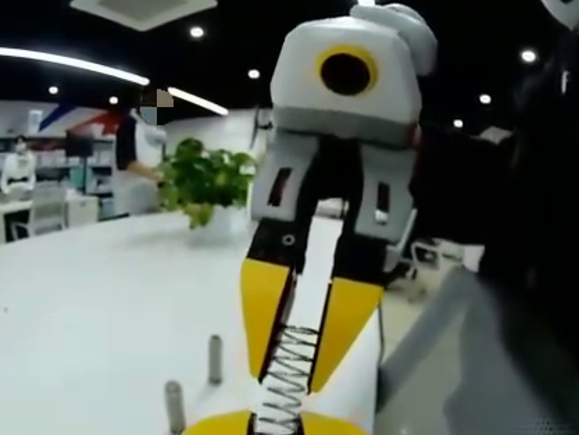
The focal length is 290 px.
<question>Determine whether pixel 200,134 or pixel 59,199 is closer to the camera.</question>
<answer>Pixel 59,199.</answer>
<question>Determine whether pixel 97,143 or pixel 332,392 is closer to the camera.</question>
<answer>Pixel 332,392.</answer>
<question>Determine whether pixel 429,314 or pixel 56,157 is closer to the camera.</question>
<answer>Pixel 429,314.</answer>
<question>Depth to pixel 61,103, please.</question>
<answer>3.47 metres.</answer>
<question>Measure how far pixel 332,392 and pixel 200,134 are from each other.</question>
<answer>5.51 metres.</answer>
